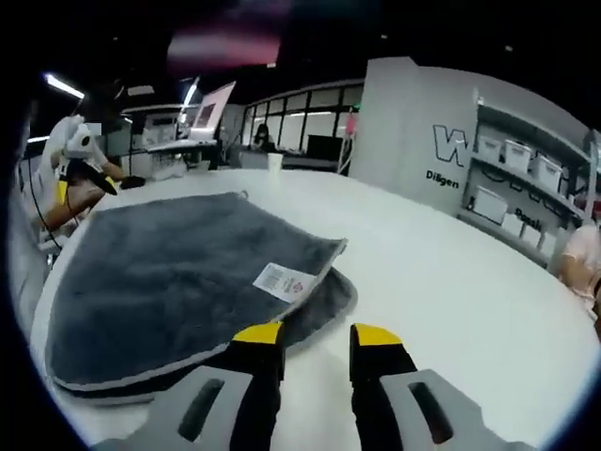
| measured depth of the surface at [216, 219] | 290mm. |
| more distant of the surface at [403, 349] / the surface at [315, 113] | The surface at [315, 113]. |
| extra depth of the surface at [328, 116] over the surface at [315, 272] | 3514mm. |
| estimated depth of the surface at [255, 259] | 206mm. |
| the surface at [444, 178] depth estimate | 2026mm. |
